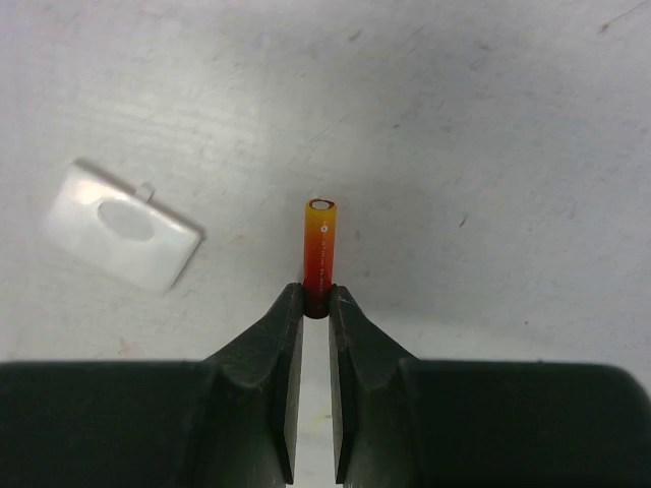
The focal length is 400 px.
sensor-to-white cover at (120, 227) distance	13.8 centimetres
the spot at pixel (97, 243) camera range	14.1 centimetres
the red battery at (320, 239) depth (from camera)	13.1 centimetres
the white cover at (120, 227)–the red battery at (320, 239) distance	7.0 centimetres
